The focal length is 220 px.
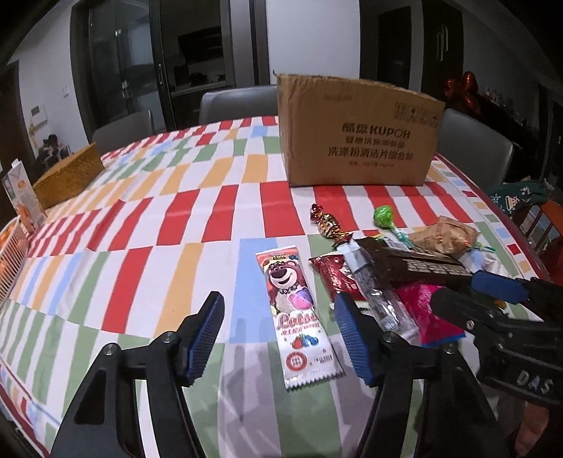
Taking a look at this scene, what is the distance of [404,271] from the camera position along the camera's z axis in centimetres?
13.9

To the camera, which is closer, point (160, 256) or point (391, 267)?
point (391, 267)

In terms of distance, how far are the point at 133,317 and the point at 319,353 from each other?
168 millimetres

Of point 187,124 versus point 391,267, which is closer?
point 391,267

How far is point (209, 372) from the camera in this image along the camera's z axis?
132mm

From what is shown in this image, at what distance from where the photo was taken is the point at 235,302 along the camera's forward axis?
17.6 centimetres

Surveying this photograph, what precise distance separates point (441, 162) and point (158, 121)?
179.1 centimetres

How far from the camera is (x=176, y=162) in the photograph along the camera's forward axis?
406 millimetres

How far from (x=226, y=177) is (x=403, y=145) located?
0.904 ft

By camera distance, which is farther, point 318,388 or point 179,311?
point 179,311

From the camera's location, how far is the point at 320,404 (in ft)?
0.372

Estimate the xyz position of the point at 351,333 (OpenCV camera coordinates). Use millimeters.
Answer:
(33, 43, 88)

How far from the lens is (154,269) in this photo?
20.3cm

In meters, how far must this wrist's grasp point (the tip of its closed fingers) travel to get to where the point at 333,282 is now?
0.058

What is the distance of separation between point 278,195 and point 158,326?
215 mm

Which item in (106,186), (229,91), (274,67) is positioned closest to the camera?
(106,186)

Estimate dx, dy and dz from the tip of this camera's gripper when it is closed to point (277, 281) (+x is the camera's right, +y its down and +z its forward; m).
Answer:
(-0.001, 0.000, 0.046)

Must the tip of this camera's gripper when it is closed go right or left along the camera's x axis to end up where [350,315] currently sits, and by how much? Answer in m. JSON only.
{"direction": "right", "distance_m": 0.034}

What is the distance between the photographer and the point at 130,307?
0.553 ft

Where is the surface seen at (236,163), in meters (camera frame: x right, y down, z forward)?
(-0.076, -0.138, 0.367)

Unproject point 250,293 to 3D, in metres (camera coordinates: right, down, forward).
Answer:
(-0.024, 0.046, 0.182)

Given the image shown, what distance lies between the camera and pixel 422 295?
0.138 metres

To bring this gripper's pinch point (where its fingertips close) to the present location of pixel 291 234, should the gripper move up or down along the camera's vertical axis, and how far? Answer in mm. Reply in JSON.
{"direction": "up", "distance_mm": 40}

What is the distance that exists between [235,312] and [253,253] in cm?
6.5

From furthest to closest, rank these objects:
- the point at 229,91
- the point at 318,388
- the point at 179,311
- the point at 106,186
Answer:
1. the point at 229,91
2. the point at 106,186
3. the point at 179,311
4. the point at 318,388

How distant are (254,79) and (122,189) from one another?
1265 millimetres

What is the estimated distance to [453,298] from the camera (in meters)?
0.093
